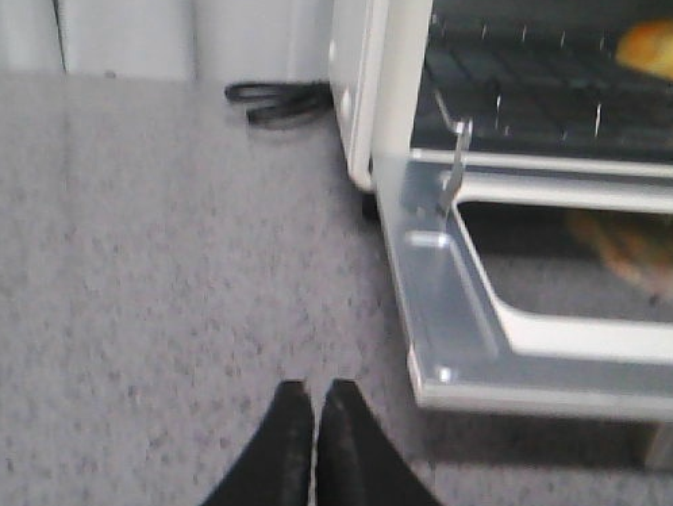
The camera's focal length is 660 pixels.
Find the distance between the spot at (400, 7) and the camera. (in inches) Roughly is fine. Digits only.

11

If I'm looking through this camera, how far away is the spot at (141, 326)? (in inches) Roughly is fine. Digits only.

10

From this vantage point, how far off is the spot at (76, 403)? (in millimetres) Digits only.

211

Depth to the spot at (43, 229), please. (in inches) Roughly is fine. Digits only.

12

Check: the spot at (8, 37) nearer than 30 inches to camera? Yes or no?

Yes

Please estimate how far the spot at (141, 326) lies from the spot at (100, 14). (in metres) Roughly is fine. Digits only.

0.38

